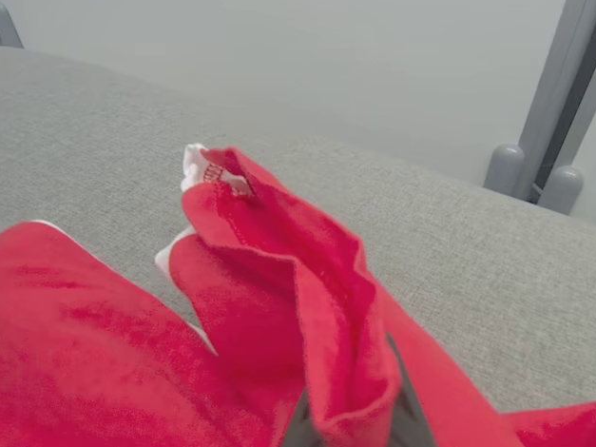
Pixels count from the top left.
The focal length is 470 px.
[request] Which object has the greater depth, pixel (x=9, y=43) or pixel (x=62, y=182)?
[1] pixel (x=9, y=43)
[2] pixel (x=62, y=182)
[reply] 1
[request] What's the depth of pixel (x=438, y=115) in this frame?
[1] 0.616 m
[2] 0.337 m
[reply] 1
[request] Find the depth of pixel (x=562, y=387).
[1] 0.173 m
[2] 0.266 m
[reply] 1
[request] I'd like the distance from the camera to pixel (x=446, y=103).
[1] 0.600 m
[2] 0.371 m
[3] 0.971 m
[reply] 1
[request] Estimate the distance from the camera to pixel (x=469, y=191).
[1] 0.626 m
[2] 0.315 m
[reply] 2
[request] how far apart pixel (x=9, y=43) and pixel (x=446, y=103)
[1] 3.964 m
[2] 1.860 m
[3] 8.444 m
[4] 0.873 m
[reply] 4
